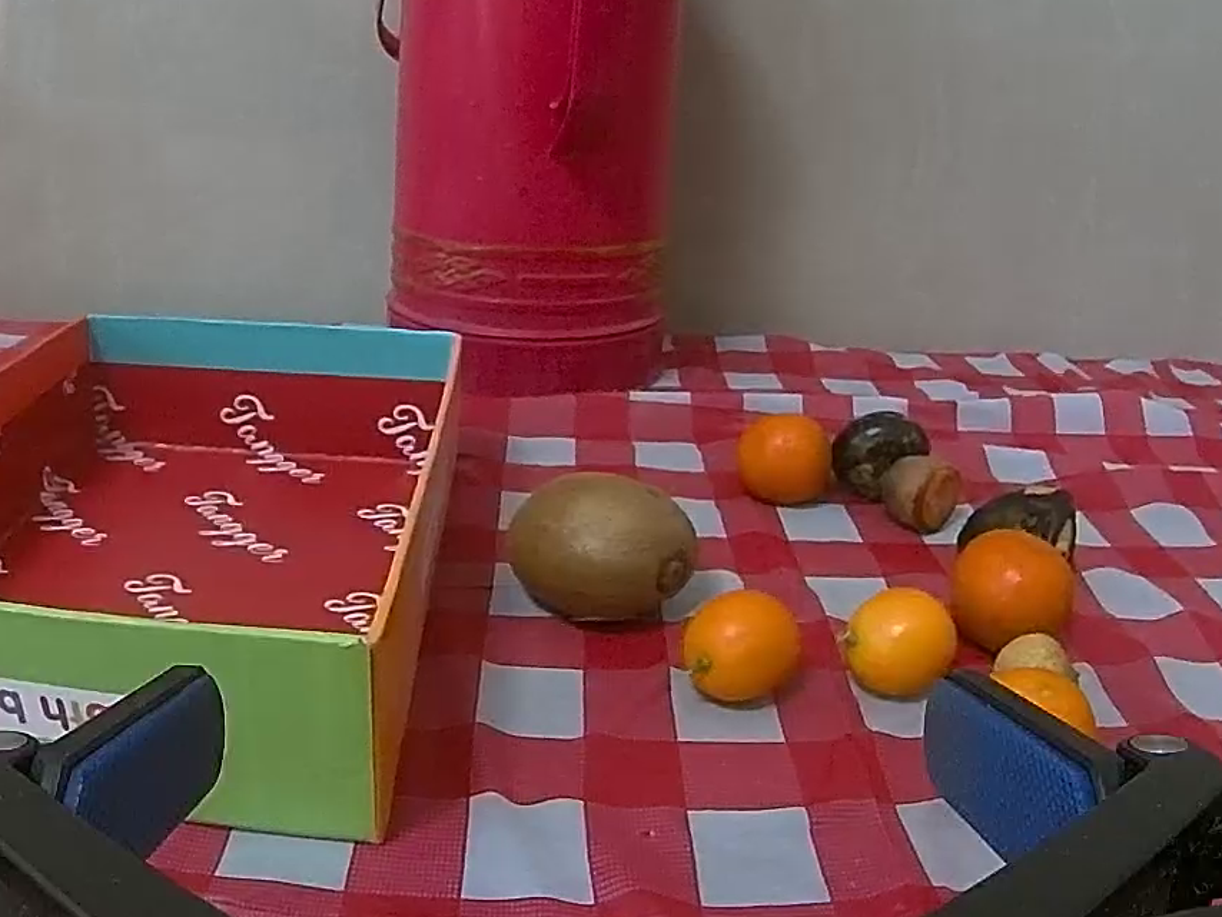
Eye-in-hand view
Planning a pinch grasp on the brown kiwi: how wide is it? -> I'd put it at 6cm.
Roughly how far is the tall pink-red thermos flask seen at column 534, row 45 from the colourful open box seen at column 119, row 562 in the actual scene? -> approx 30cm
